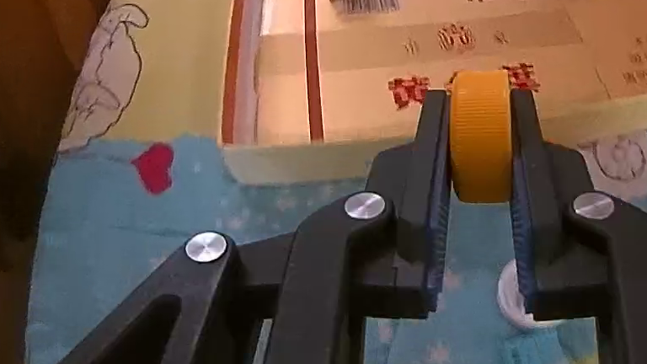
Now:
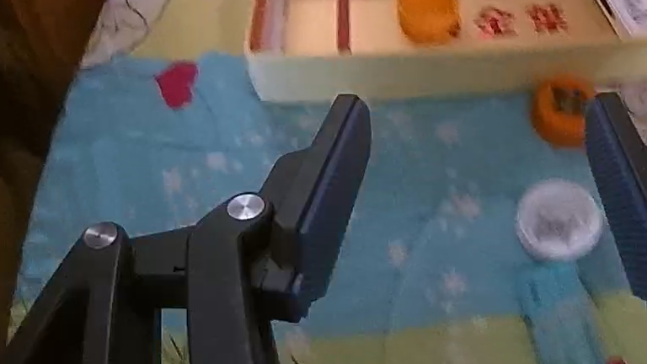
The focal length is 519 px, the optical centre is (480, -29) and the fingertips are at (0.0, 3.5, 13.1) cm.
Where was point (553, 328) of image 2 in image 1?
out of view
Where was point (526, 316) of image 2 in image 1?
out of view
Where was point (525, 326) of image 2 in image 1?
out of view
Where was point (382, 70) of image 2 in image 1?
[354, 151]
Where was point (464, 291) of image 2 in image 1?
[450, 362]
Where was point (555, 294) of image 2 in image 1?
[538, 361]
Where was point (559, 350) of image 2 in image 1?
out of view
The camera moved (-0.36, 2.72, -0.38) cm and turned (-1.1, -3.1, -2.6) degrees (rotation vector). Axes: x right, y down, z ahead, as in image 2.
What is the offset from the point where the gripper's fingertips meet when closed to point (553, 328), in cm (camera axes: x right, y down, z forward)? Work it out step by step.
Same point in image 1: out of view, so can't triangulate
Depth ≈ 14.1 cm
Right of the camera ≈ 2.4 cm
Down from the camera ≈ 11.8 cm
Offset = (right, down, depth) - fingertips = (2.4, 11.8, 14.1) - (0.0, 3.5, 13.1) = (2.4, 8.3, 1.0) cm
Between the fingers? no
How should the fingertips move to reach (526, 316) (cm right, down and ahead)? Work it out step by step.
Same point in image 1: out of view, so can't triangulate
Depth ≈ 15.0 cm
Right of the camera ≈ 1.6 cm
Down from the camera ≈ 11.9 cm
Offset = (right, down, depth) - fingertips = (1.6, 11.9, 15.0) - (0.0, 3.5, 13.1) = (1.6, 8.4, 1.9) cm
Between the fingers? no
